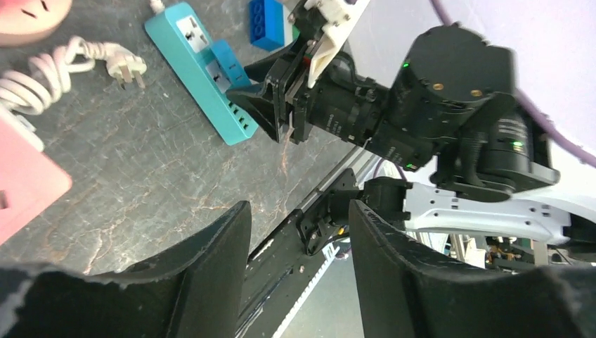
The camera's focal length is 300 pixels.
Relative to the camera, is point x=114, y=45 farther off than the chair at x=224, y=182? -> Not found
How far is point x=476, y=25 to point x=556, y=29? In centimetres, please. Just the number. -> 12.0
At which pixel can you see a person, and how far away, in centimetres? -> Can't see any person
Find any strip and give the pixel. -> x=193, y=67
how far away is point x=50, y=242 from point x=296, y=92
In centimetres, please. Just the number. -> 23.4
